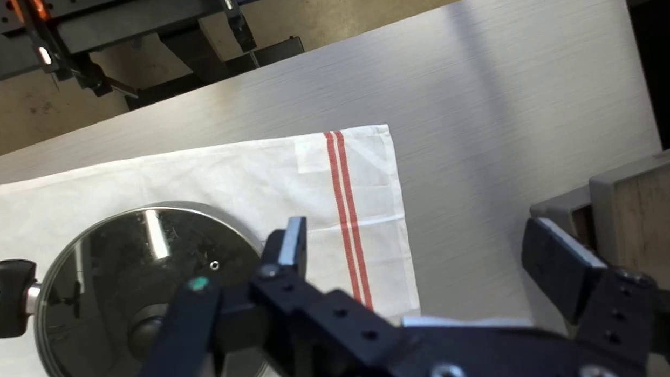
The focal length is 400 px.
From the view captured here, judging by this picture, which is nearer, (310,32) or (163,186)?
(163,186)

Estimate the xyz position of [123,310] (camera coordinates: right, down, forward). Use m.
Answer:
(-0.227, 0.131, 0.427)

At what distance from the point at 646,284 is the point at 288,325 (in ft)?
0.329

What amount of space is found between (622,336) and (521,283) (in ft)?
1.911

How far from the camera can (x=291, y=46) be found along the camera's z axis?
53.81 inches

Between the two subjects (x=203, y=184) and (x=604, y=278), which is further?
(x=203, y=184)

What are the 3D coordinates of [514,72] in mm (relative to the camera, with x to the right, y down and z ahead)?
(264, -171, 579)

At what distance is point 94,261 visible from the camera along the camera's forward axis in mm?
425

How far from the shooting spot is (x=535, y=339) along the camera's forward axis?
9.2 cm

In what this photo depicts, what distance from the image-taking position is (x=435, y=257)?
0.583 m

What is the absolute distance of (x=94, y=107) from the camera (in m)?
1.394

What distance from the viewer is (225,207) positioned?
1.746ft

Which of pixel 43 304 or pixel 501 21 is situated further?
pixel 501 21

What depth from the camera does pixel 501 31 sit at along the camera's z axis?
22.51 inches

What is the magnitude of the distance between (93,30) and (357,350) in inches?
21.71

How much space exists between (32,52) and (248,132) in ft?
0.880

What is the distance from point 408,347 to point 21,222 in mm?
594

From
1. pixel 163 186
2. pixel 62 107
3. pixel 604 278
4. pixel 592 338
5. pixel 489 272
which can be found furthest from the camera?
pixel 62 107

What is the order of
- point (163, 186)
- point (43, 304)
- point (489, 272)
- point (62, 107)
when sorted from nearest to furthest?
point (43, 304), point (163, 186), point (489, 272), point (62, 107)

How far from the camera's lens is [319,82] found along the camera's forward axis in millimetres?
546

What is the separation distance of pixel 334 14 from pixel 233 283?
4.264 feet

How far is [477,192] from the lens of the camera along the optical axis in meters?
0.586

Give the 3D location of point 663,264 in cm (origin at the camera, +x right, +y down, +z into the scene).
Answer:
(44.8, 10.3, 53.6)
